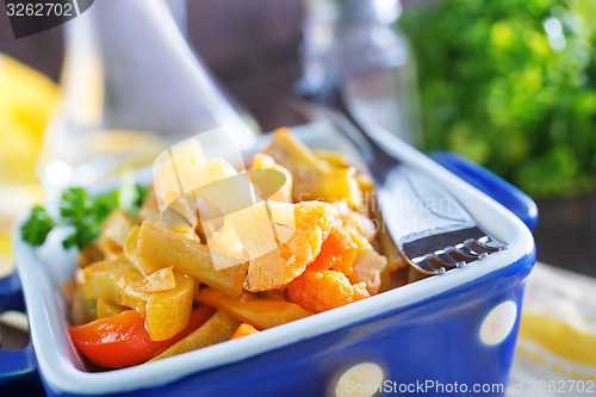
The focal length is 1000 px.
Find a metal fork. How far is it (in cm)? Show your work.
Pixel: (408, 197)
Endpoints: (303, 80), (465, 264)
Size in the image = sqrt((465 - 303)**2 + (264 - 80)**2) = 245 px
Actual size ~ 7.6 cm
Depth = focal length * actual size / size in the image = 1000 * 7.6 / 245 = 31.0 cm
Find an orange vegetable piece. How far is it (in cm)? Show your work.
Pixel: (292, 248)
Endpoints: (254, 291), (330, 205)
Size in the image = sqrt((330 - 254)**2 + (291 - 205)**2) = 115 px
Actual size ~ 3.2 cm
Depth = focal length * actual size / size in the image = 1000 * 3.2 / 115 = 27.8 cm
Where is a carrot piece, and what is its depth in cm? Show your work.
Pixel: (324, 290)
Endpoints: (286, 289), (367, 291)
Size in the image = sqrt((367 - 286)**2 + (291 - 289)**2) = 81 px
Actual size ~ 2.3 cm
Depth = focal length * actual size / size in the image = 1000 * 2.3 / 81 = 28.4 cm
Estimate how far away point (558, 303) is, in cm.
37.1
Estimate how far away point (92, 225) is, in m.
0.35
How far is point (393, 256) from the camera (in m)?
0.30
